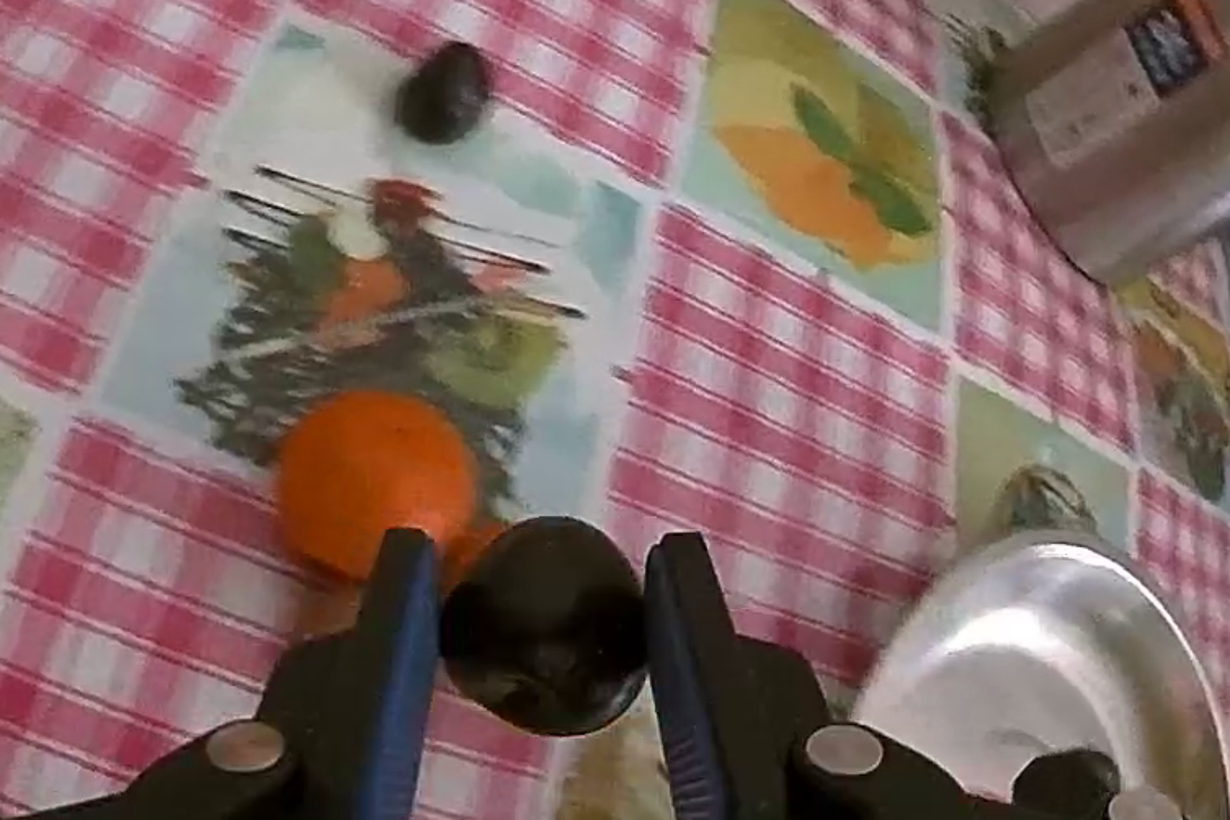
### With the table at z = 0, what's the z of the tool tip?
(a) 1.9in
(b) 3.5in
(b) 3.5in

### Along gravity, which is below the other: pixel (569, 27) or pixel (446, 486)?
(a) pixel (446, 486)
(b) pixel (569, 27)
(b) pixel (569, 27)

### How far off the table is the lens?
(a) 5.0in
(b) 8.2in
(b) 8.2in

